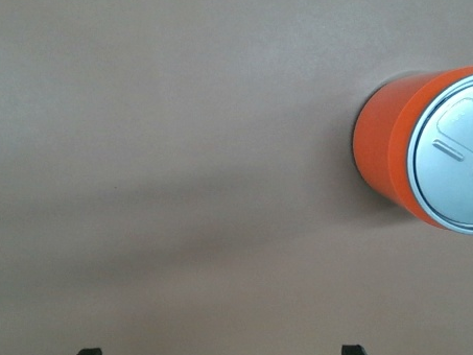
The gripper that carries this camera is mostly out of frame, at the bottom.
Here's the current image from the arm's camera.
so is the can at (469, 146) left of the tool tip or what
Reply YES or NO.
NO
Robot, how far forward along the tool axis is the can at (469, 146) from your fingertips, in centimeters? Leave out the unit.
24.1
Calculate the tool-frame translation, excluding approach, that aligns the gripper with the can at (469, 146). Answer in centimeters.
right by 22.9 / up by 9.0
